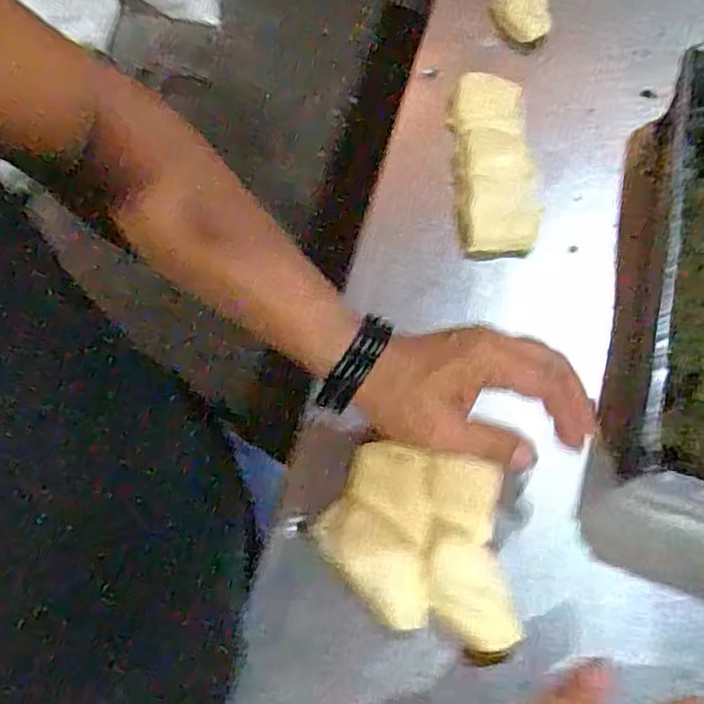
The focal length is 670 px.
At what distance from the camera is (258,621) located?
420 millimetres

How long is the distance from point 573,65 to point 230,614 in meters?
0.520

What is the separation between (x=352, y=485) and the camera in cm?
42.8

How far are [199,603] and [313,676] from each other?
0.080 m

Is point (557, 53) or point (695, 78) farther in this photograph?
point (557, 53)

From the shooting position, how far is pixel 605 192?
517 millimetres

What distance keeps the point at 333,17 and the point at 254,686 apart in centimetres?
40.3

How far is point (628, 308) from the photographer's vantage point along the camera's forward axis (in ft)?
1.618

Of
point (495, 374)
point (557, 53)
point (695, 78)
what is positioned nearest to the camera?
point (495, 374)

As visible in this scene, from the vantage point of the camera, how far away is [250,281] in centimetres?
37.1

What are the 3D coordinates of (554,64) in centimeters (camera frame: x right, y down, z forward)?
(18.3, -26.0, 57.7)

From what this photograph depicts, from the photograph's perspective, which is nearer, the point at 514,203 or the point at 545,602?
the point at 545,602

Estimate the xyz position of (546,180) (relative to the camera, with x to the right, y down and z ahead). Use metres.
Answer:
(0.156, -0.137, 0.515)

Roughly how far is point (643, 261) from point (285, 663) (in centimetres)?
37.1

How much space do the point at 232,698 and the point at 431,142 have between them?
0.429 meters

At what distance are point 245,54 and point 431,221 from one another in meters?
0.188

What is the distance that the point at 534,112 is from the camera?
0.543 m

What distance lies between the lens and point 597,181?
52.0cm

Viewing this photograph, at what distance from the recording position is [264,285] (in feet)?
1.220

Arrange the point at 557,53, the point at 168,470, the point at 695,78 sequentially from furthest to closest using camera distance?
the point at 557,53
the point at 695,78
the point at 168,470

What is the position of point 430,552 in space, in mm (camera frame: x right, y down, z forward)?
(48, 119, 409)

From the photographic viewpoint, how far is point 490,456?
35.3 cm

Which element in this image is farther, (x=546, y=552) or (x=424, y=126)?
(x=424, y=126)
